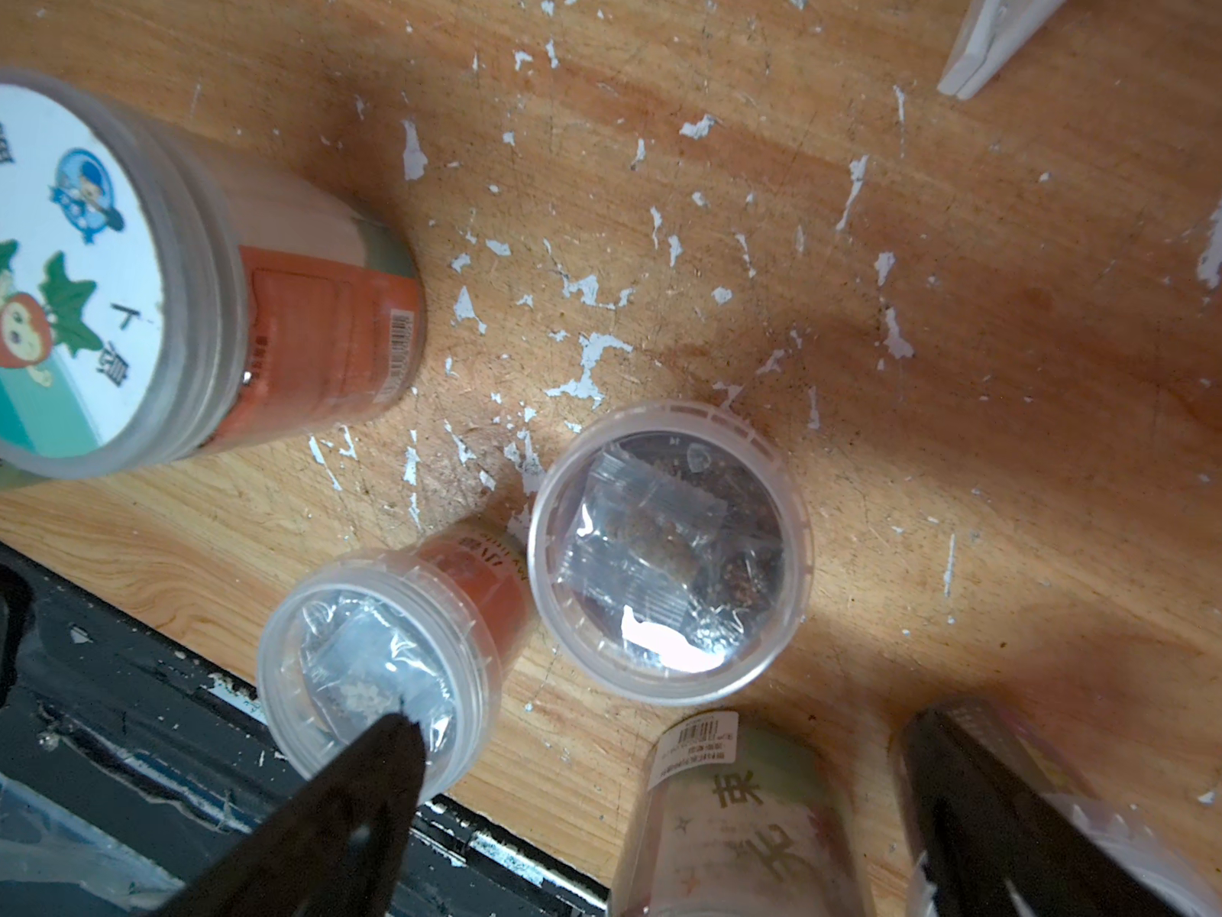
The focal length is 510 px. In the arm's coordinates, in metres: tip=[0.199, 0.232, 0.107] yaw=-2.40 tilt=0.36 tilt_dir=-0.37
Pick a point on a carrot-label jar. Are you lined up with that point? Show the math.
Carrot-label jar: at (179, 307)
Spot straight below the gripper: (688, 634)
Error right in the picture ≈ -0.107 m
Error up in the picture ≈ 0.075 m
Picture right, in the arm's axes = (cos(yaw), sin(yaw)) = (cos(-2.40), sin(-2.40)) = (-0.737, -0.675)
Picture up, in the arm's axes = (-sin(yaw), cos(yaw)) = (0.675, -0.737)
Move = error right · picture right + error up · picture up = -0.107 · (-0.737, -0.675) + 0.075 · (0.675, -0.737) = (0.129, 0.017) m
Target = tip + move = (0.199, 0.232) + (0.129, 0.017) = (0.328, 0.249) m
Distance to move = √(0.129² + 0.017²) = 0.130 m
Lined up (within 0.02 m)? 0.130 ≥ 0.02, so no
